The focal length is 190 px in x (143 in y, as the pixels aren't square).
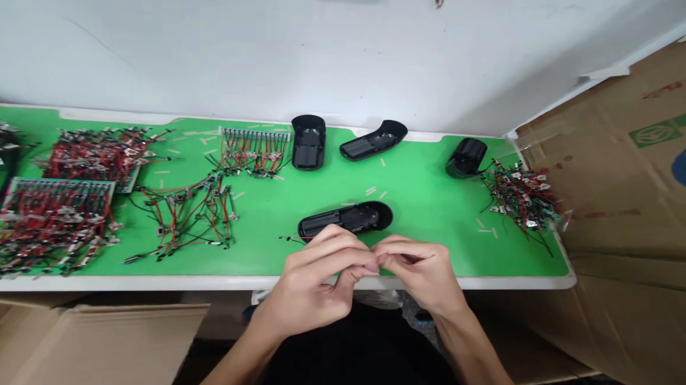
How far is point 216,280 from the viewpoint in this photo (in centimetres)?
27.8

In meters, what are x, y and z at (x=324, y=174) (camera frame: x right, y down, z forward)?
(-0.033, -0.044, 0.342)

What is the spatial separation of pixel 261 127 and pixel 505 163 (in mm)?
504

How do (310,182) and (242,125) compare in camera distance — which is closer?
(310,182)

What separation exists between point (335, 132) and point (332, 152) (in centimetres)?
6.7

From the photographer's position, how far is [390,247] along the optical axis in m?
0.194

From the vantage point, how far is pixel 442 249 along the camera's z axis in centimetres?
19.8

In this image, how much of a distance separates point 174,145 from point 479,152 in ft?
1.874

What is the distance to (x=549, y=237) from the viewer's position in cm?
29.3

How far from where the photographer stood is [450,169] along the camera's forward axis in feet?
1.104

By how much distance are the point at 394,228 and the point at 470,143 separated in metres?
0.277

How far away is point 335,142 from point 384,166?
0.119 m

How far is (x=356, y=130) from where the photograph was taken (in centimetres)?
39.2

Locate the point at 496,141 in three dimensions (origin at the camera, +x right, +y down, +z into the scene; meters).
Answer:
(0.344, -0.153, 0.383)

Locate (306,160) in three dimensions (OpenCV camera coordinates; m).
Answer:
(-0.062, -0.074, 0.325)

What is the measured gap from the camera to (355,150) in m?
0.332

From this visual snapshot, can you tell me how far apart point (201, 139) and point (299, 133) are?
0.184m

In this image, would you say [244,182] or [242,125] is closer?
[244,182]

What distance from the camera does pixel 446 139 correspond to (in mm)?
384

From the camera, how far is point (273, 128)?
1.264 feet

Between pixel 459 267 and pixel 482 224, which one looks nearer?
pixel 459 267
